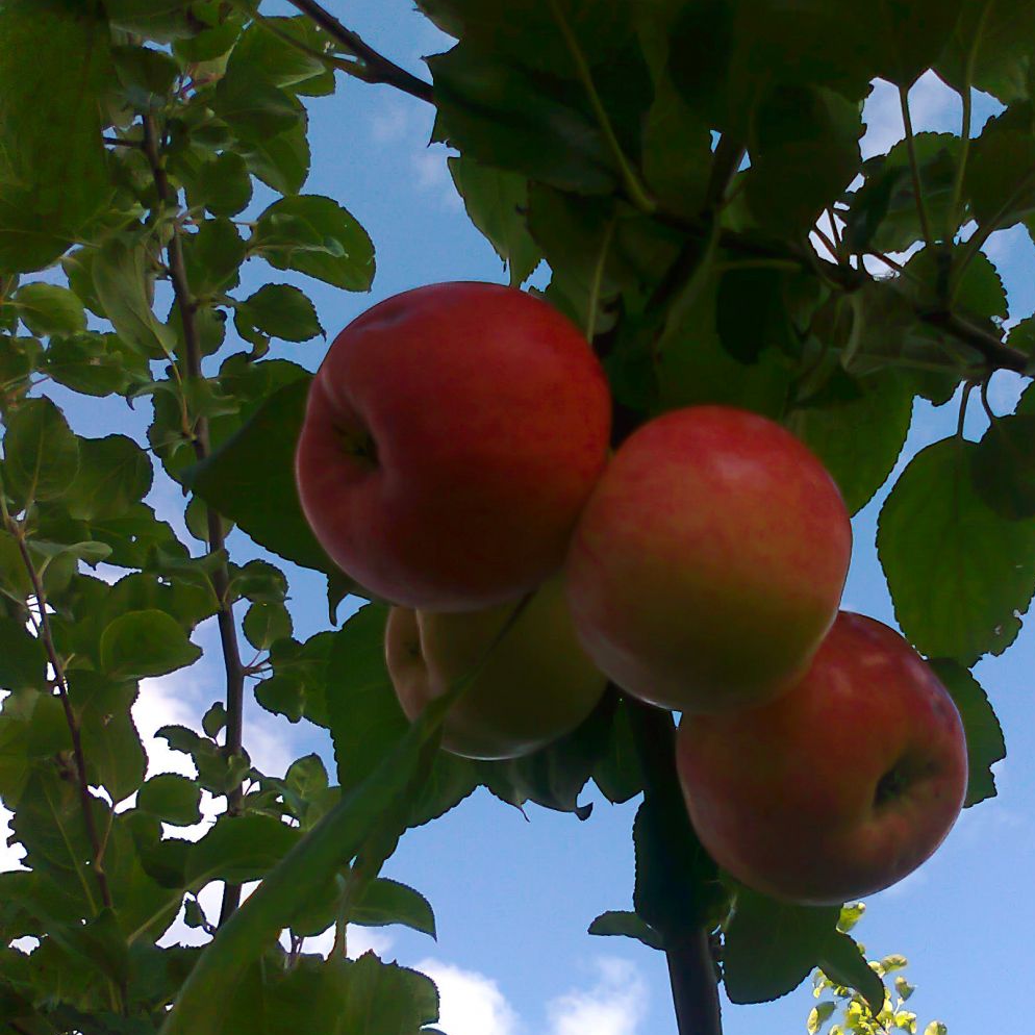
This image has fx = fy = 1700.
the apple cluster at pixel x=625, y=582 longest dimension (centimeters) = 16.3
farther from viewpoint the thin twig at pixel x=197, y=440 vs the apple cluster at pixel x=625, y=582 = thin twig
the ripe red apple at pixel x=452, y=445 measured width (centimeters) = 6.9
measured depth of the ripe red apple at pixel x=452, y=445 (centimeters) = 34.3
